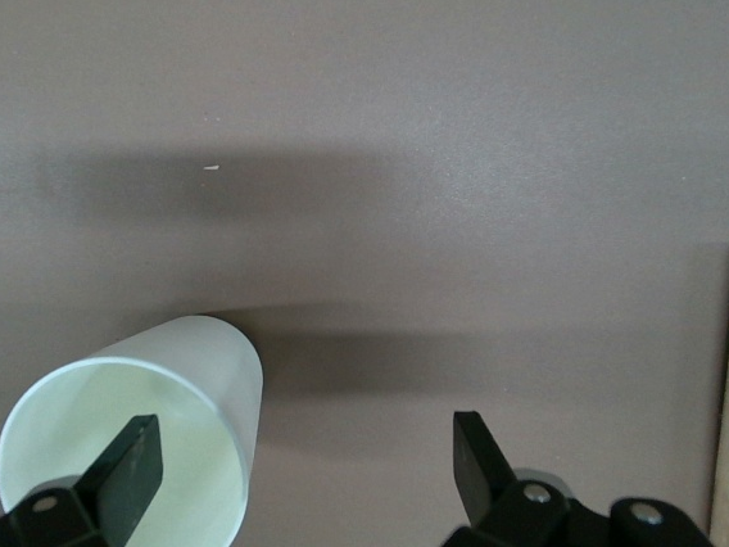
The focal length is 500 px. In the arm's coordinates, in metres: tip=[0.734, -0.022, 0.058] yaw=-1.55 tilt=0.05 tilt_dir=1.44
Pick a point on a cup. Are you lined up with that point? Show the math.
Cup: at (189, 373)
Spot straight below the gripper: (320, 357)
Gap right in the image: about -0.034 m
Gap up in the image: about 0.022 m (as if seen from straight overhead; perspective puts the point's pixel below the landing spot)
Image right, in the arm's axes = (cos(yaw), sin(yaw)) = (cos(-1.55), sin(-1.55)) = (0.021, -1.000)
Image up, in the arm's axes = (-sin(yaw), cos(yaw)) = (1.000, 0.021)
Move = gap right * image right + gap up * image up = -0.034 * (0.021, -1.000) + 0.022 * (1.000, 0.021) = (0.021, 0.034) m
Goal = tip + move = (0.734, -0.022) + (0.021, 0.034) = (0.755, 0.012) m
Length of the move = sqrt(0.021^2 + 0.034^2) = 0.040 m
Lined up (within 0.02 m)? 0.040 >= 0.02, so no
